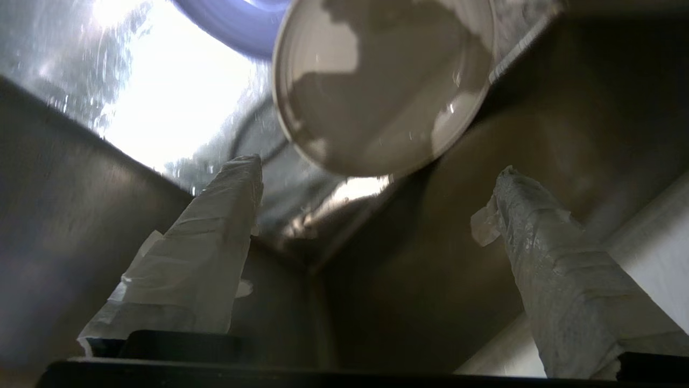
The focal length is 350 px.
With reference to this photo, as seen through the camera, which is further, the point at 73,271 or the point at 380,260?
the point at 380,260

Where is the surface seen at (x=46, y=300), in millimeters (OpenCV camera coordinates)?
(-184, 65, 211)

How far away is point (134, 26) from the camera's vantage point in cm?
25.9

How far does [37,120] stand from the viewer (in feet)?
0.87

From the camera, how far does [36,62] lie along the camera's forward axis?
25.3 cm

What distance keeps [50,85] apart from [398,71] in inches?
10.62

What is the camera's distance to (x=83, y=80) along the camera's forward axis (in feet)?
0.87

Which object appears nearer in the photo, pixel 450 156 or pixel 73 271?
pixel 73 271

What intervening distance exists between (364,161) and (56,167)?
242 mm

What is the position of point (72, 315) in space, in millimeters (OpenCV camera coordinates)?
(-171, 76, 216)

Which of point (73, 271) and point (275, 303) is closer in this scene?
point (73, 271)

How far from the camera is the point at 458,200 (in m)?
0.30

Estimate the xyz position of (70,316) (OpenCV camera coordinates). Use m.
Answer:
(-0.172, 0.076, 0.215)

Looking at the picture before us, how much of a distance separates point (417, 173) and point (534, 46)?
0.507 ft

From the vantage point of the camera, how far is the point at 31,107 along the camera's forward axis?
0.869 ft

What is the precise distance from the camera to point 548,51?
0.30 metres

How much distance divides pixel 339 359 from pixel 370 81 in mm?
244

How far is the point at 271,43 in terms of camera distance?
27.9 cm

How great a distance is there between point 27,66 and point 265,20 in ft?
0.58

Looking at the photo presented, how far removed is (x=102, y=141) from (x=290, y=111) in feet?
0.54

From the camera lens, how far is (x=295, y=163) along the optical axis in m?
0.33
